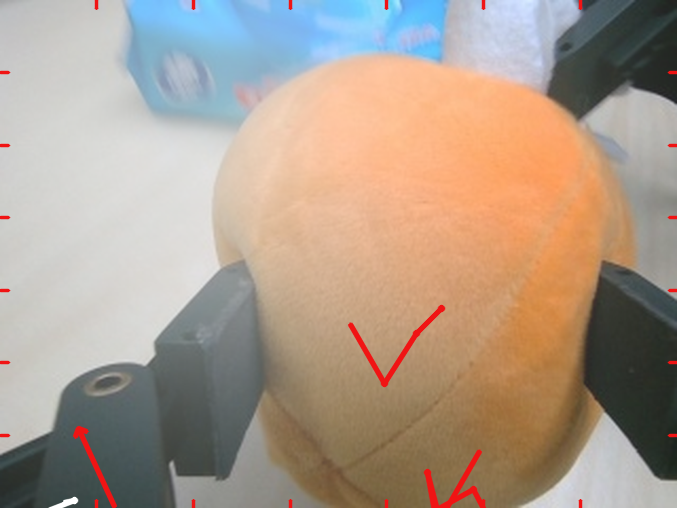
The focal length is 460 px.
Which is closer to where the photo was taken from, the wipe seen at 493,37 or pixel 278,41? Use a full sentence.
Between the wipe seen at 493,37 and pixel 278,41, the one closer to the camera is the wipe seen at 493,37.
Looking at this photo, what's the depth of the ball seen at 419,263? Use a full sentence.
The ball seen at 419,263 has a depth from the camera of 7.2 centimetres.
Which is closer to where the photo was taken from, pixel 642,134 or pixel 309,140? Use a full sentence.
Between pixel 309,140 and pixel 642,134, the nearer to the camera turns out to be pixel 309,140.
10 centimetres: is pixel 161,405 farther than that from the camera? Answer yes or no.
No.
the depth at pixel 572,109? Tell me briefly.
The distance between the lens and pixel 572,109 is 11.0 centimetres.
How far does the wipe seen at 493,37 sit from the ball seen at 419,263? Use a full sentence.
A string stretched from the ball seen at 419,263 to the wipe seen at 493,37 would measure 5.8 centimetres.
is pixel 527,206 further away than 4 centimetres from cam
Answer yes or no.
Yes.
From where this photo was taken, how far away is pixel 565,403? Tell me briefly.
The photo places pixel 565,403 at a depth of 7.7 centimetres.
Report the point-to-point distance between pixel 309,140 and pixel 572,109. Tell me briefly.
The straight-line distance between pixel 309,140 and pixel 572,109 is 7.2 centimetres.
